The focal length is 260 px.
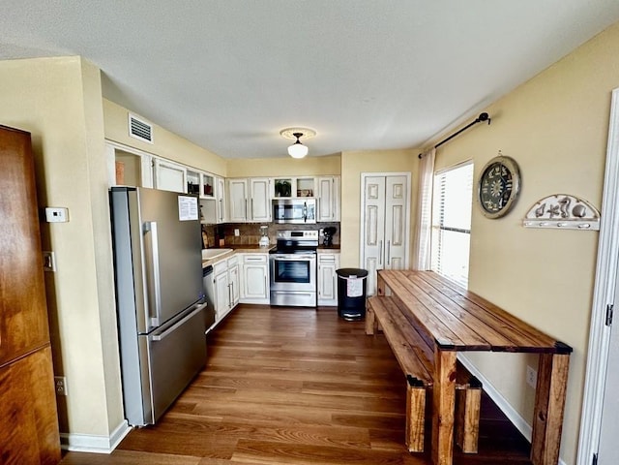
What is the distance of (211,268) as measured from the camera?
325 centimetres

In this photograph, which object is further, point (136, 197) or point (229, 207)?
point (229, 207)

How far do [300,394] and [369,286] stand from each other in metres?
2.21

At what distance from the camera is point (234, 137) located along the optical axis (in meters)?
3.14

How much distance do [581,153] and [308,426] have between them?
238cm

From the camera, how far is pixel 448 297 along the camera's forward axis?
228 cm

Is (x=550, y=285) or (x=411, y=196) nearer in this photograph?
(x=550, y=285)

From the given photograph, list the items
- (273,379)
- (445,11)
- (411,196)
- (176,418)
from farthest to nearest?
(411,196) > (273,379) > (176,418) > (445,11)

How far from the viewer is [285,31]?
1.31m

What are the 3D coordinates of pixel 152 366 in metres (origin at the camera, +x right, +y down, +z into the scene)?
(-1.11, 0.94, 1.84)

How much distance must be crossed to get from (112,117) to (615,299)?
134 inches

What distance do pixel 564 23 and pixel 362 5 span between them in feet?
3.24

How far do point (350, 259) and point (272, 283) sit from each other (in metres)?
1.30

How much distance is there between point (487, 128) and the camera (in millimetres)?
2207

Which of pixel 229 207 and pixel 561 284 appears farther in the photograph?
pixel 229 207

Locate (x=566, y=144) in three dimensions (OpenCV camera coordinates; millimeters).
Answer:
(1464, -499, 1488)

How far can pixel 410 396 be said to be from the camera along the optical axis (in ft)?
5.37

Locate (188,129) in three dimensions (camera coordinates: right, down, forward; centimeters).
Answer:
(-132, -112, 285)

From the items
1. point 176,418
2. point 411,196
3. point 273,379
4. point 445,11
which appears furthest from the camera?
point 411,196

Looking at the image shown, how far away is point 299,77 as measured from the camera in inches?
69.5

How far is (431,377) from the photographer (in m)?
1.71

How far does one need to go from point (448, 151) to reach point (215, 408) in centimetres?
339

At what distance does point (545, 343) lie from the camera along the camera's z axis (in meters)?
1.46
